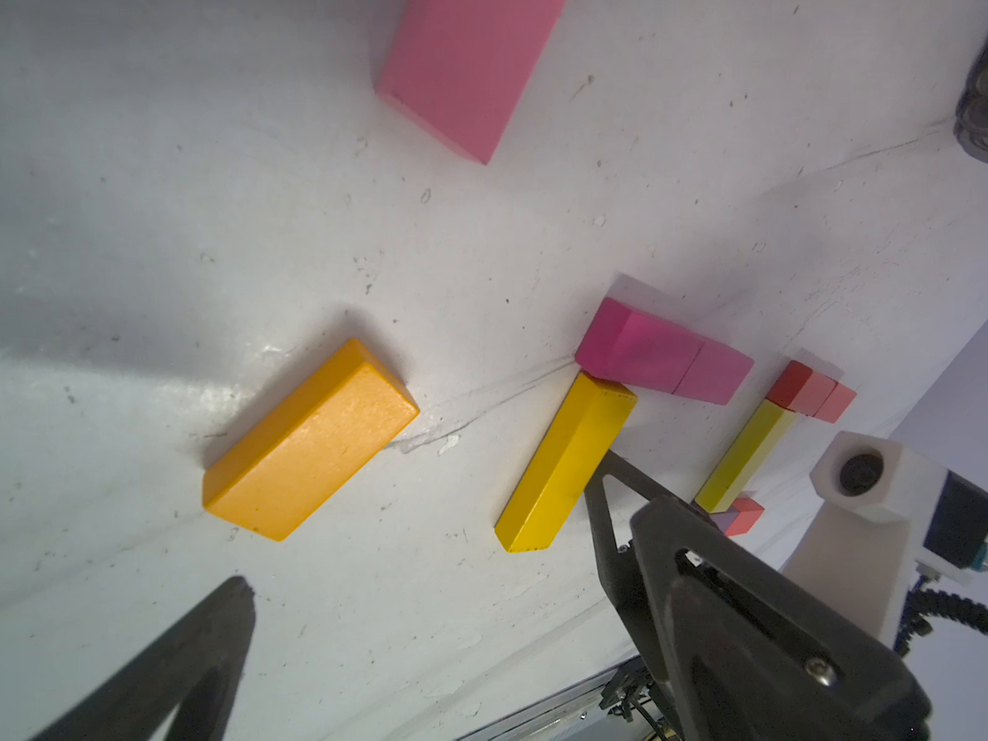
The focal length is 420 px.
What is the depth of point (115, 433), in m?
0.109
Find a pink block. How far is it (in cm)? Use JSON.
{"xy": [464, 55], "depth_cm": 9.2}
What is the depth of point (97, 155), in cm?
8.2
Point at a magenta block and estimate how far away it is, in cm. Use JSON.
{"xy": [719, 368], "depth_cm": 21.0}
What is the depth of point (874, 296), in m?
0.298
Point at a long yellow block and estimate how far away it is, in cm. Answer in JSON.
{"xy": [769, 423], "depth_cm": 29.2}
